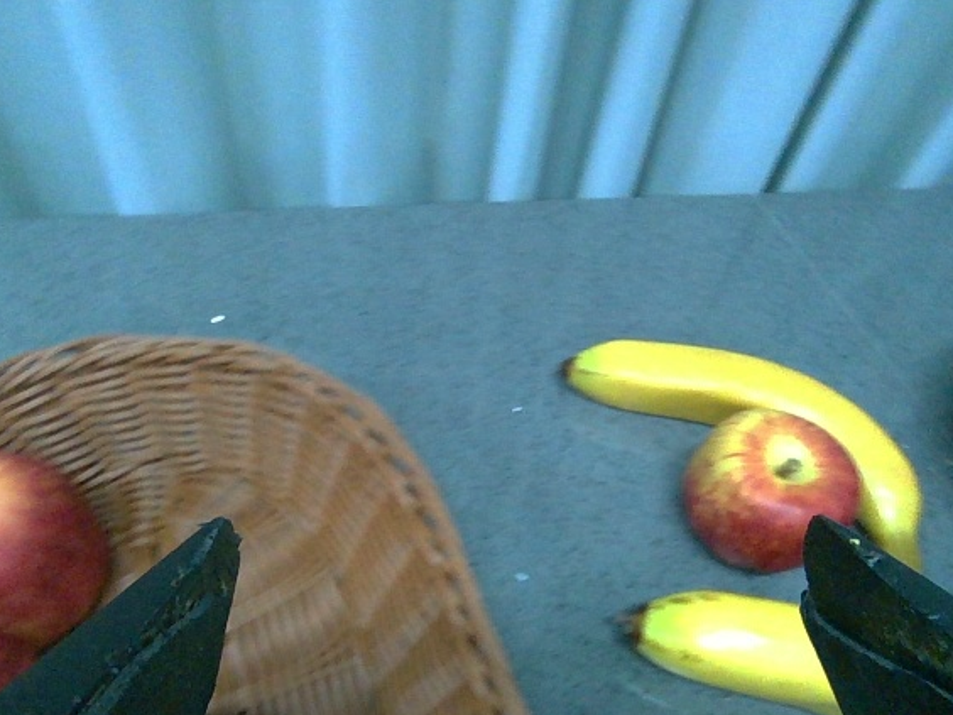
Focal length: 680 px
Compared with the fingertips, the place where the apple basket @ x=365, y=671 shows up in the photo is lower.
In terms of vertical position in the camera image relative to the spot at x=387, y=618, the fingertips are further up.
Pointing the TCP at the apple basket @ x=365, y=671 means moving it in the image down.
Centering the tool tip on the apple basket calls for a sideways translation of 40 mm to the left.
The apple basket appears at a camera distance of 252 mm.
